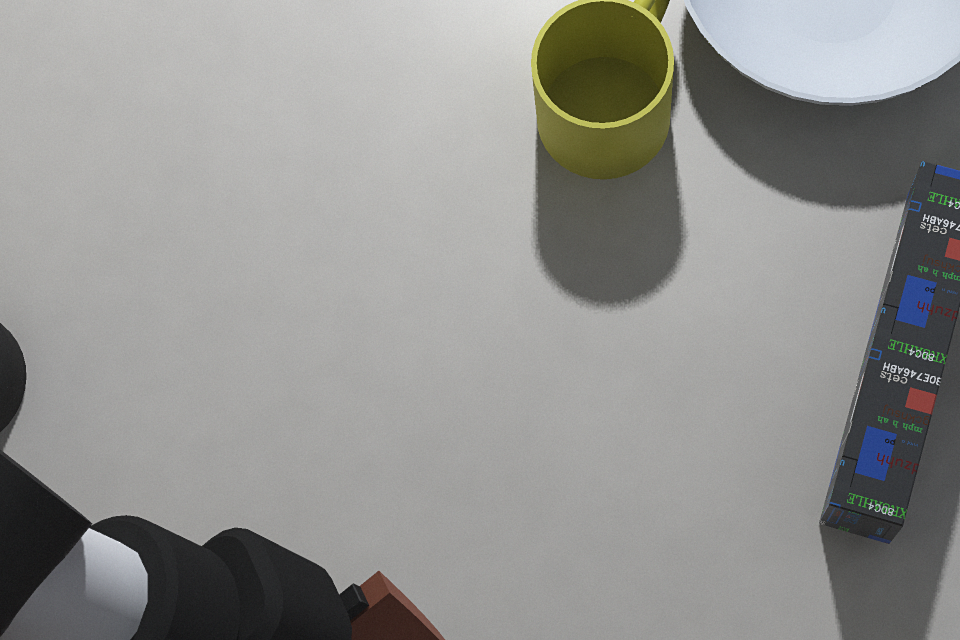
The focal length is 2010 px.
the box at (901, 364) distance to camera:
101.5 cm
the spot at (854, 157) distance from lens:
110.4 cm
farther from viewpoint the spot at (221, 569) vs the spot at (214, 529):
the spot at (214, 529)
depth reading for the spot at (365, 525):
106.6 cm
Euclidean distance the box at (901, 364) to the spot at (874, 406):
2.6 cm
